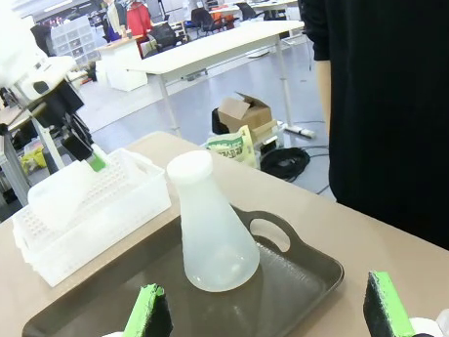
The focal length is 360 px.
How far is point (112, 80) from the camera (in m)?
5.139
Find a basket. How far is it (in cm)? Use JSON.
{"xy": [126, 194], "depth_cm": 55.2}
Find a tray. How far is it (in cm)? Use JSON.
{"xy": [224, 331], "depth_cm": 39.7}
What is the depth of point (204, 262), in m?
0.416
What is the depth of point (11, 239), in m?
0.662
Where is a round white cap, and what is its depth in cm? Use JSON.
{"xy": [191, 167], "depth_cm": 36.5}
